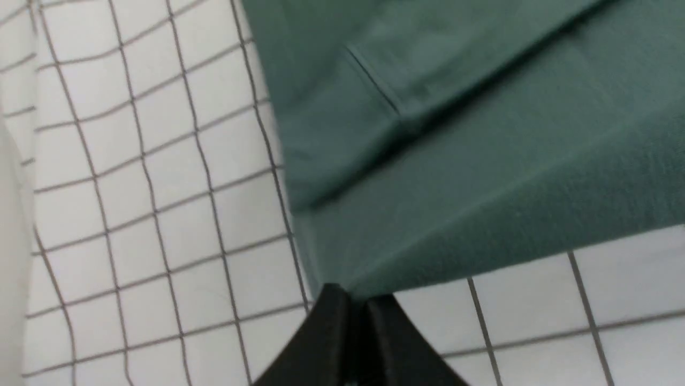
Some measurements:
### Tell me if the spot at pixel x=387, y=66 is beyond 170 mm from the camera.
Yes.

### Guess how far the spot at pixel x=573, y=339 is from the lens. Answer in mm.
226 mm.

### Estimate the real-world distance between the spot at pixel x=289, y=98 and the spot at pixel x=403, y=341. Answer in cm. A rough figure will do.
22 cm.

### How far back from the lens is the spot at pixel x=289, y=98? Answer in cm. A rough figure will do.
29 cm.

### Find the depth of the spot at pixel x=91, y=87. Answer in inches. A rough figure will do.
14 in.

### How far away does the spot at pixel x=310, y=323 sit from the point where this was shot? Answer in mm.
94 mm.

